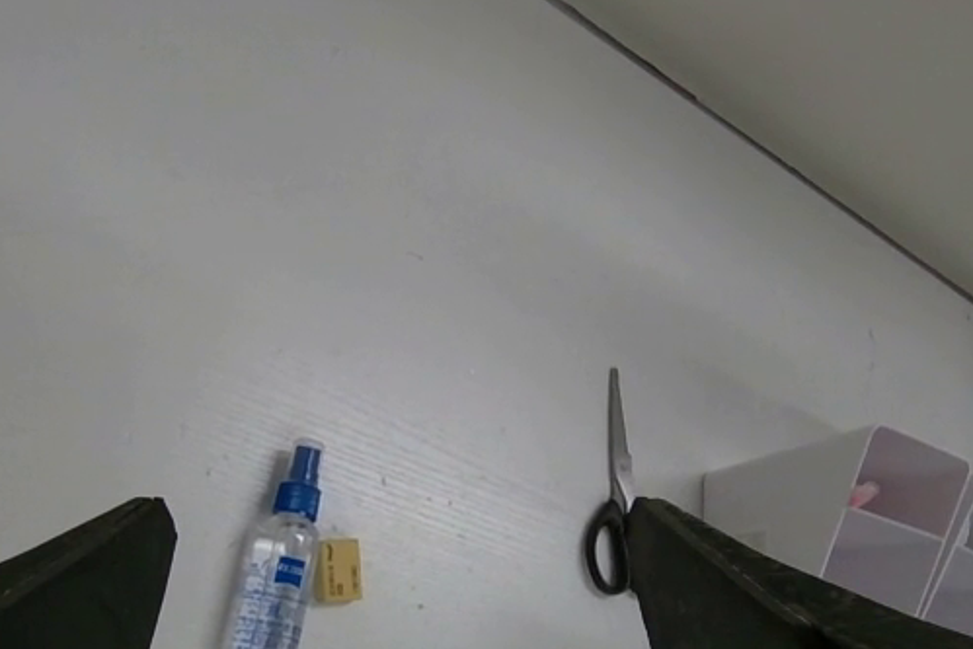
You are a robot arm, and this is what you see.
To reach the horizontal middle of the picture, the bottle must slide right.
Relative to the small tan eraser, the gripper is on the right.
